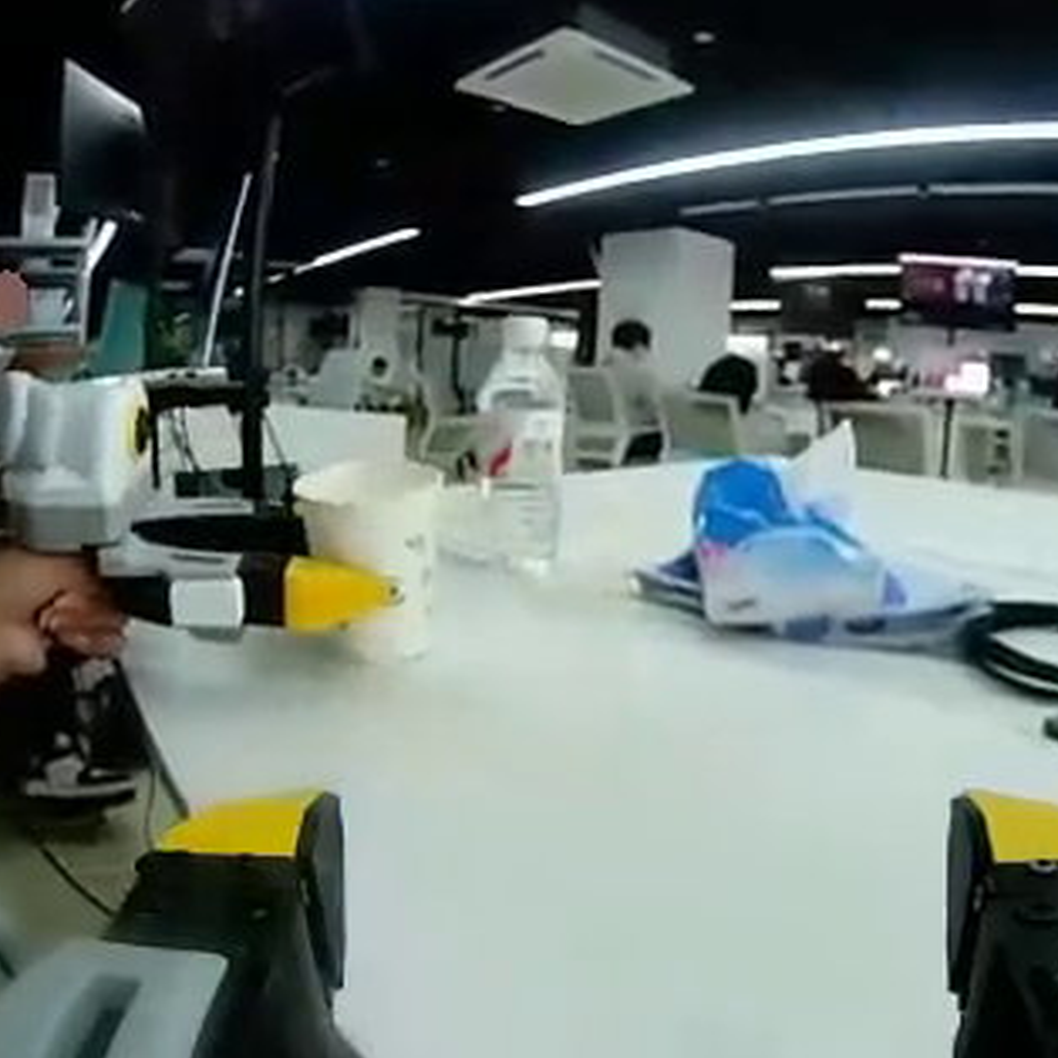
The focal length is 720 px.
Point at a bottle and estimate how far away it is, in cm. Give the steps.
Location: (523, 392)
Opposite edges: (476, 441), (560, 446)
Apparent span = √((560 − 476)² + (446 − 441)²) = 84 px
Physical span ≈ 5.9 cm
Distance from the camera = focal length × physical span ÷ apparent span = 720 × 5.9 ÷ 84 = 50.6 cm
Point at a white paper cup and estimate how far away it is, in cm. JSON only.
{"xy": [368, 510], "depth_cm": 31.0}
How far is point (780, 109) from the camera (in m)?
4.117
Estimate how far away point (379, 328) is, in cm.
504.3
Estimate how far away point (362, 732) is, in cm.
26.6
